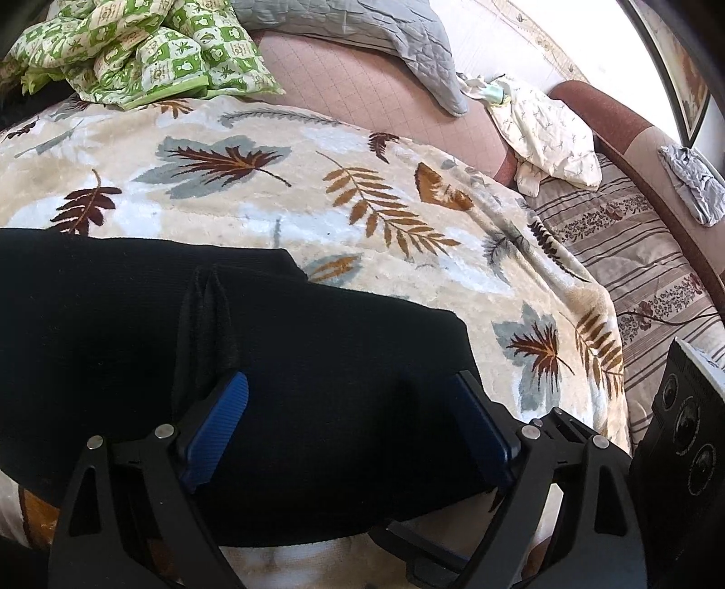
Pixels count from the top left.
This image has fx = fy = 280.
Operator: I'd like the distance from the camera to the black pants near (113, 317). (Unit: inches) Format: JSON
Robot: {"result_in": 3.8}
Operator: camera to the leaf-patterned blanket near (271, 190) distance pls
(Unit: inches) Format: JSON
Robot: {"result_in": 8.9}
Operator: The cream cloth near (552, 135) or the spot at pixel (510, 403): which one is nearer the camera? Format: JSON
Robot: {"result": "spot at pixel (510, 403)"}
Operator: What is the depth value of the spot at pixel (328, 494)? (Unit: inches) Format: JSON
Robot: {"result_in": 3.9}
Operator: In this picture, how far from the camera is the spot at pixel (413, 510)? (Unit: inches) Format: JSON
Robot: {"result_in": 4.3}
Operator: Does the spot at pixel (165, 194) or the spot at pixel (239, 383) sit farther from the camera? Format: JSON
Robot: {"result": "spot at pixel (165, 194)"}
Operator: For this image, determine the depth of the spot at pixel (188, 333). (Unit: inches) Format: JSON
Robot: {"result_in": 4.2}
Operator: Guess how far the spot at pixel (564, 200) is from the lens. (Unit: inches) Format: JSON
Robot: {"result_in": 19.9}
